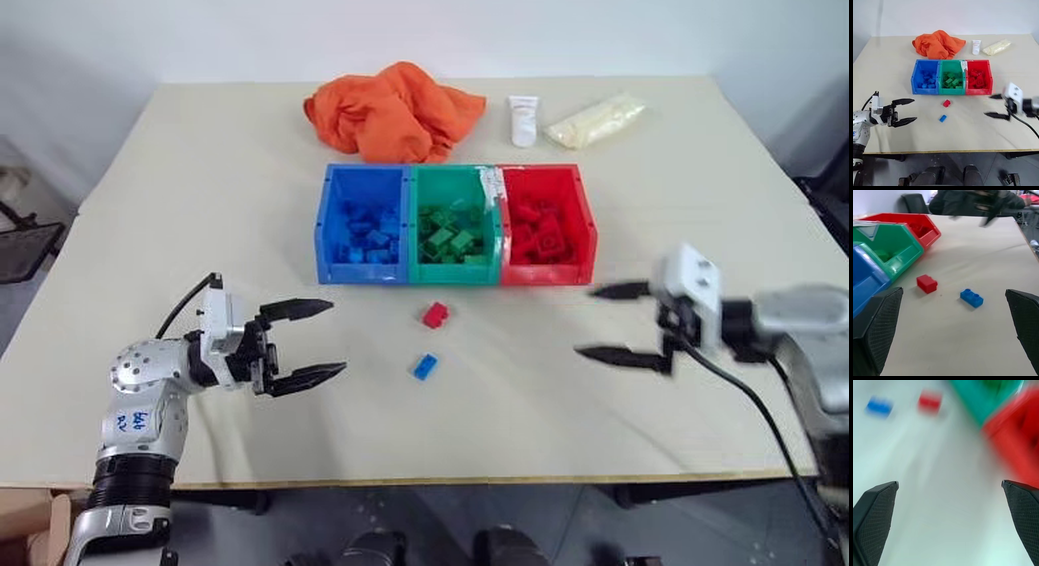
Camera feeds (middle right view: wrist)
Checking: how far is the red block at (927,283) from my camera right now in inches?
9

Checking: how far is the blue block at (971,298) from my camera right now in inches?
8

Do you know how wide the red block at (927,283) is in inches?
1

